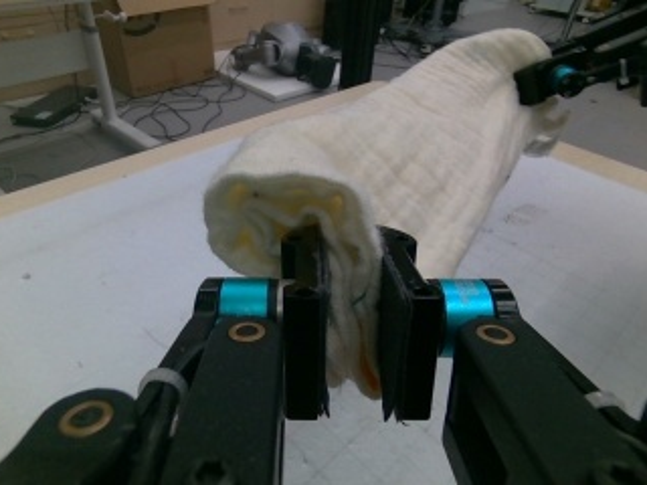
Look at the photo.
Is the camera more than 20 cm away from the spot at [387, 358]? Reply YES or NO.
NO
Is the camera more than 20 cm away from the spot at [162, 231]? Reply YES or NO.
YES
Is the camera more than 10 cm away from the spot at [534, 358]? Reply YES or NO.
NO
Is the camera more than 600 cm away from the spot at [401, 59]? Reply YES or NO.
NO
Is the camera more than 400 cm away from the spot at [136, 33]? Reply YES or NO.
NO
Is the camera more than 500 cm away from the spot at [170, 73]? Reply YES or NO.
NO
